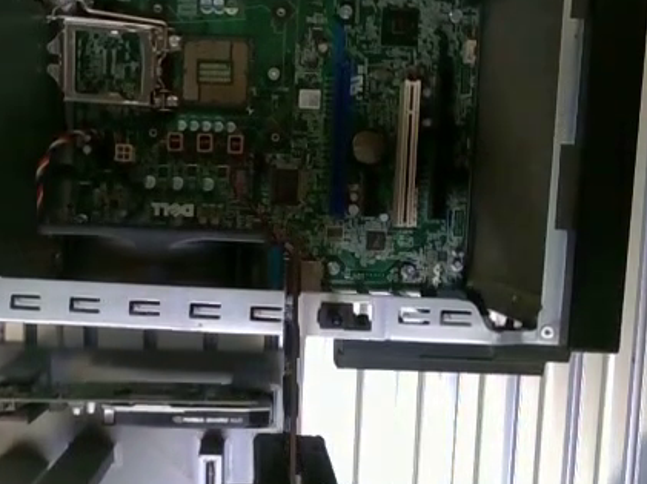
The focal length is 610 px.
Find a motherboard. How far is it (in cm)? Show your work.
Location: (268, 71)
Edge pixels: (60, 66), (476, 95)
Size in the image = √((476 - 60)² + (95 - 66)²) = 417 px
Physical size ≈ 24.6 cm
Depth = focal length · physical size / size in the image = 610 · 24.6 / 417 = 36.0 cm
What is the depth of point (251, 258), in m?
0.239
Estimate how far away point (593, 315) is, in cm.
21.9
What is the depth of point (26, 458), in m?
0.397
